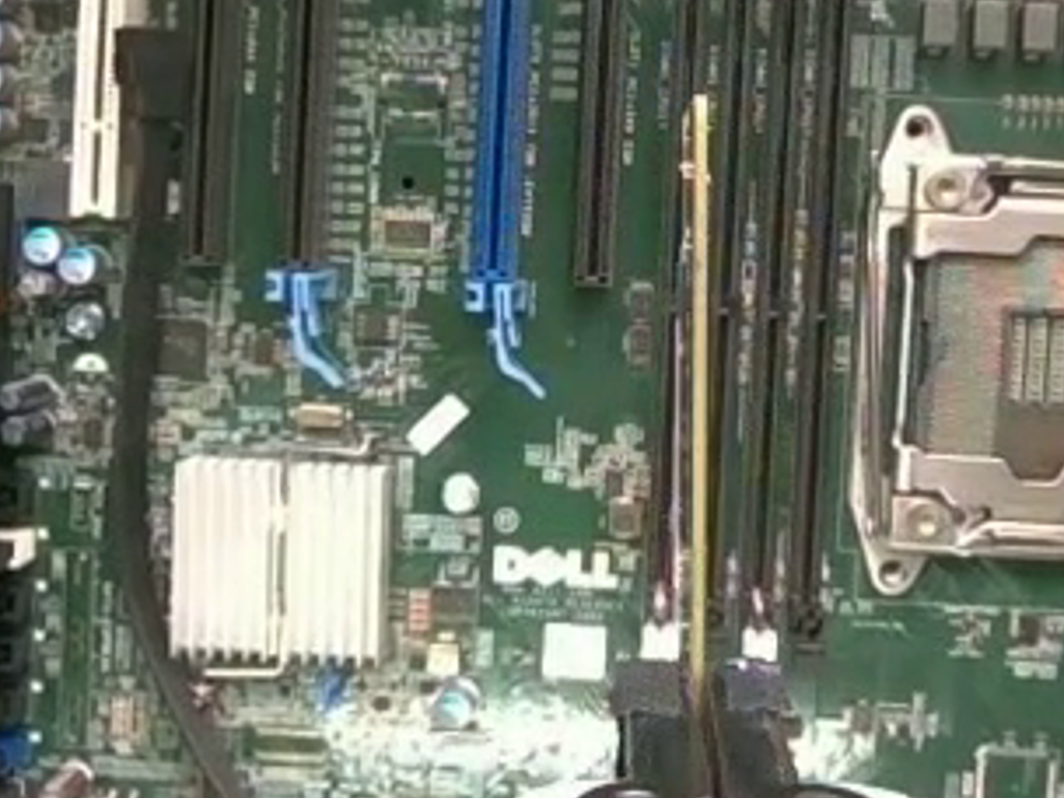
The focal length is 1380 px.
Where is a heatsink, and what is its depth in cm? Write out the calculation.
Position in the image: (285, 561)
Endpoints: (174, 552), (391, 560)
Size in the image = sqrt((391 - 174)^2 + (560 - 552)^2) = 217 px
True size: about 4.6 cm
Distance from the camera = focal length * true size / size in the image = 1380 * 4.6 / 217 = 29.3 cm
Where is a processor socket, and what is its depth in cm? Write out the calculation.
Position in the image: (1037, 341)
Endpoints: (1029, 557), (1045, 161)
Size in the image = sqrt((1045 - 1029)^2 + (557 - 161)^2) = 396 px
True size: about 8.3 cm
Distance from the camera = focal length * true size / size in the image = 1380 * 8.3 / 396 = 28.9 cm
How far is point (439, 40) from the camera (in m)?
0.29
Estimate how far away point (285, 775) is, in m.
0.30
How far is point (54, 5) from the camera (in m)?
0.29
